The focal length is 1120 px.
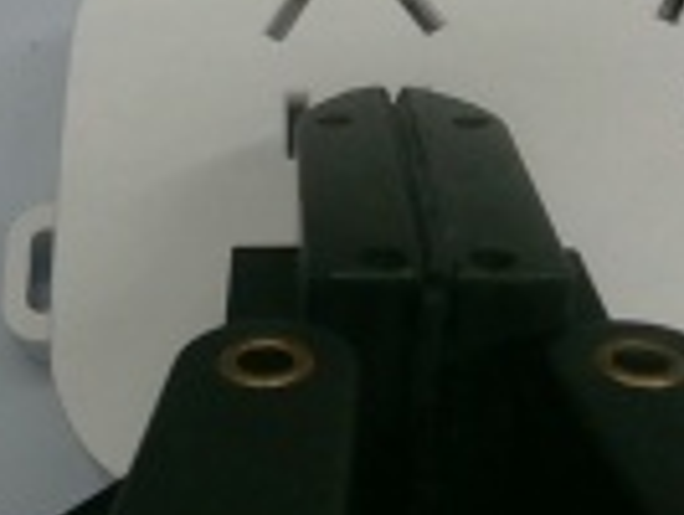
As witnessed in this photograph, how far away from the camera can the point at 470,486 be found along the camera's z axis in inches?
3.40

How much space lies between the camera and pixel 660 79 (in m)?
0.116

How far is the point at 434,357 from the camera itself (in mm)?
83

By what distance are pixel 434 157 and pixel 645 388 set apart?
0.091 feet

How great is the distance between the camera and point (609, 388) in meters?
0.075

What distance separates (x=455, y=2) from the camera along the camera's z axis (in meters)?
0.121

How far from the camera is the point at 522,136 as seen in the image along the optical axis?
11.4cm

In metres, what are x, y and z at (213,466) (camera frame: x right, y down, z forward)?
(-0.008, 0.012, 0.067)

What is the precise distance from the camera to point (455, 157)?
9.3cm

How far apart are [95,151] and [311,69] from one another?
0.079ft

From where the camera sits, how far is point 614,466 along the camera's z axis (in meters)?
0.069

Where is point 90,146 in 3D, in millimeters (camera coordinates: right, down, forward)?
(-26, -11, 114)

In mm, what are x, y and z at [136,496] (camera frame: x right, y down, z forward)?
(-12, 14, 64)

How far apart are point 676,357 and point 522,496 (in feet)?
0.051

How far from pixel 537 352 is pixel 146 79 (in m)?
0.056

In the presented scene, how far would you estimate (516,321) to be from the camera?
0.082 m
